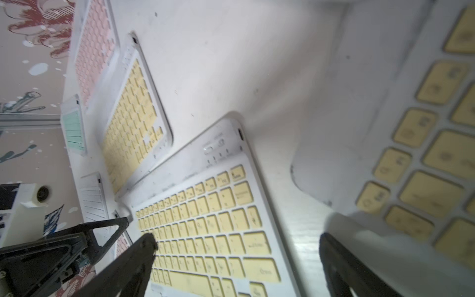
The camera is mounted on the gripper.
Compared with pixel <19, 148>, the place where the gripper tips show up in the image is lower.
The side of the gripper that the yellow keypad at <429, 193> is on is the right.
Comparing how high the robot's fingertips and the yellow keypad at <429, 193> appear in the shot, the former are lower.
